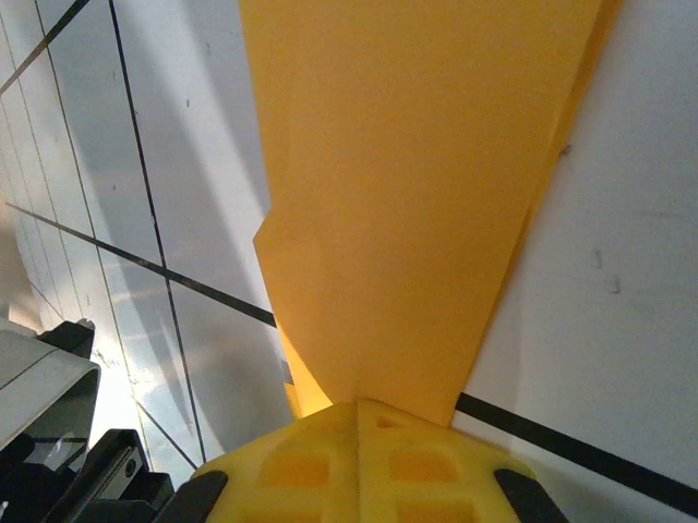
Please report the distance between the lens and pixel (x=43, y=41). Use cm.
It's roughly 21.0 centimetres from the lens.
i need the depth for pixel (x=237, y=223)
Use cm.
That's 11.4 centimetres.
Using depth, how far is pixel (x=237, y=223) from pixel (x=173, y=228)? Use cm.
Looks like 4.5 centimetres.
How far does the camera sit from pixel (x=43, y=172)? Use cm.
About 29.8 centimetres from the camera.
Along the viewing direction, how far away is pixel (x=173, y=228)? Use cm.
About 14.8 centimetres.
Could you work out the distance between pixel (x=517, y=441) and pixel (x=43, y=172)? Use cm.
Best guess: 34.6 centimetres.
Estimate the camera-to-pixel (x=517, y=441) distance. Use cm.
Approximately 6.7 centimetres.
